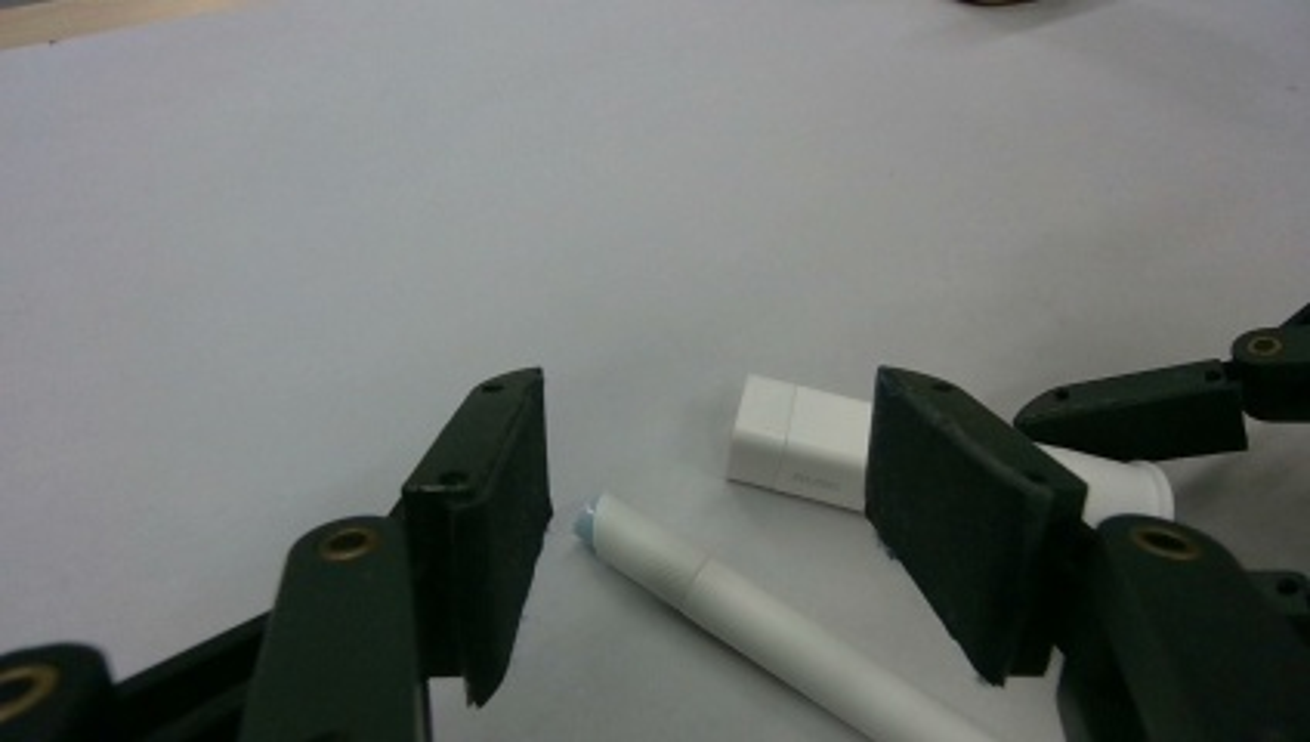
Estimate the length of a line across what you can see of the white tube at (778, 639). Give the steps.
Actual size ≈ 1.1 cm
Opposite edges: (764, 662), (795, 613)
Apparent size = √((795 - 764)² + (662 - 613)²) = 58 px
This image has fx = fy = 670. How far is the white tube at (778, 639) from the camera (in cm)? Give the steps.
Distance = focal length × actual size / apparent size = 670 × 1.1 / 58 = 12.7 cm
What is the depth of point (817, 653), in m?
0.129
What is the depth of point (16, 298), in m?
0.188
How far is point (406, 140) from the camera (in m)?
0.243
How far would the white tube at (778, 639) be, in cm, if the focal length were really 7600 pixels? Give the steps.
Distance = focal length × actual size / apparent size = 7600 × 1.1 / 58 = 144.1 cm
